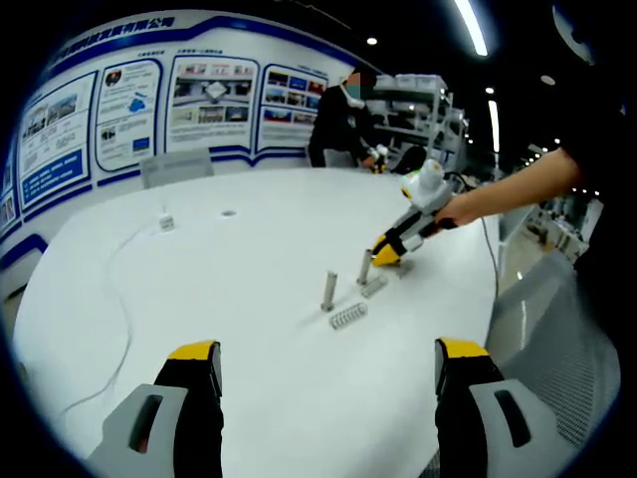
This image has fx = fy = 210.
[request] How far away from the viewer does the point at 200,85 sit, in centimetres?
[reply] Close to 131.6 cm.
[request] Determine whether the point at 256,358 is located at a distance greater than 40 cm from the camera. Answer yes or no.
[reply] no
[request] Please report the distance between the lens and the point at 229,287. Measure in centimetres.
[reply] The depth is 27.9 cm.
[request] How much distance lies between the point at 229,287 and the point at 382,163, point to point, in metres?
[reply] The distance is about 1.509 m.
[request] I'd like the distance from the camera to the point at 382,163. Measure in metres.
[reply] The depth is 1.496 m.
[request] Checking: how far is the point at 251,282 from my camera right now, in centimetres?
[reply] 29.5 cm from the camera.
